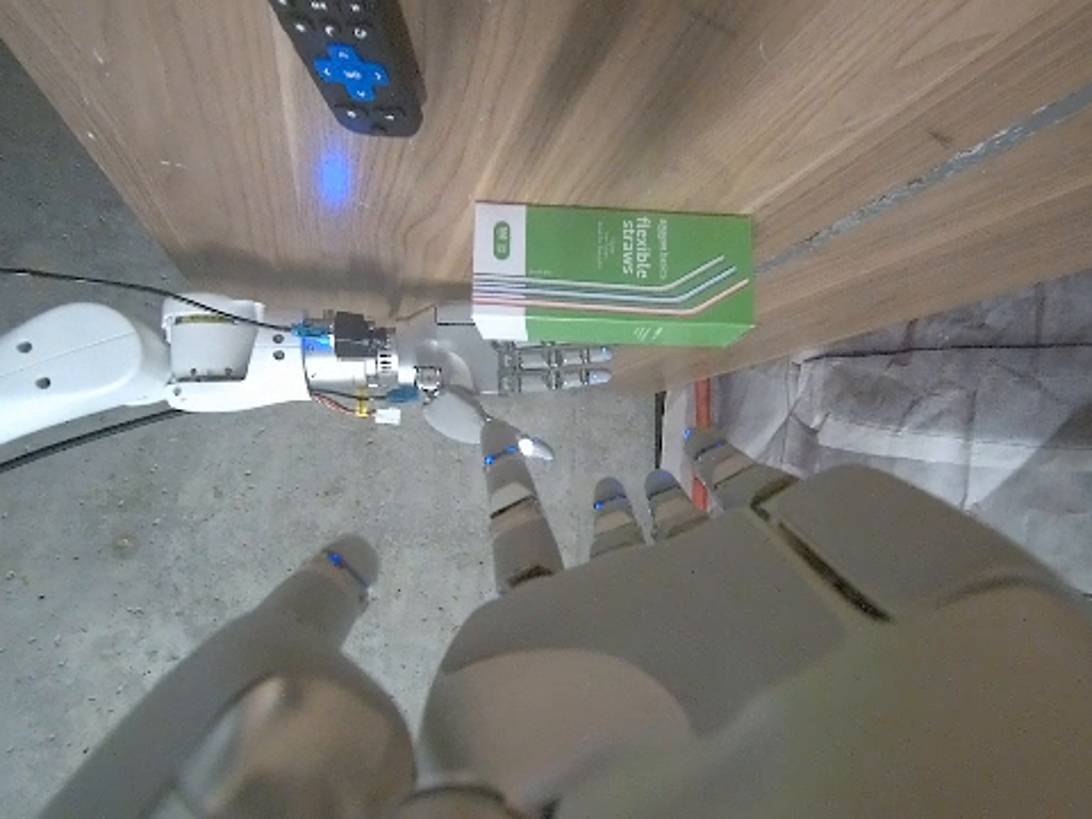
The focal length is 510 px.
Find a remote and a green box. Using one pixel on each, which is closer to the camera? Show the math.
Remote: at (346, 32), depth ≈ 19.7 cm
Green box: at (594, 274), depth ≈ 35.0 cm
Depths: 19.7 < 35.0
Closer to the camera: remote
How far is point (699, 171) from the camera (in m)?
0.313
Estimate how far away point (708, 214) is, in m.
0.359
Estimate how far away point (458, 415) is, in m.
0.467
